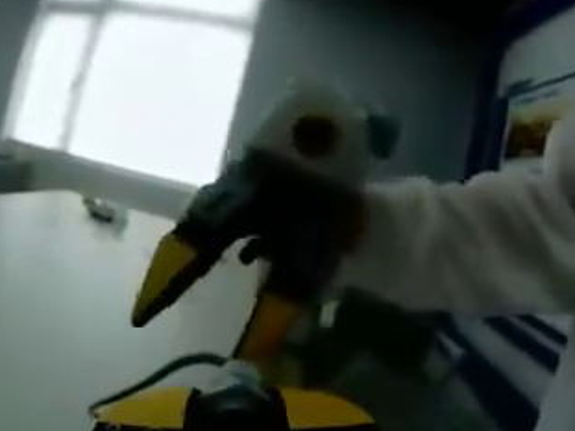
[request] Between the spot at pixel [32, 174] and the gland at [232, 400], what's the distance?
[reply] about 2.95 meters
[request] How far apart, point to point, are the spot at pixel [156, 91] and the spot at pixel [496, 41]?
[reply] about 2.35 meters
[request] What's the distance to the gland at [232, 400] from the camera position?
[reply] about 0.10 meters
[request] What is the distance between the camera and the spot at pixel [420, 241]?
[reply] about 0.32 meters
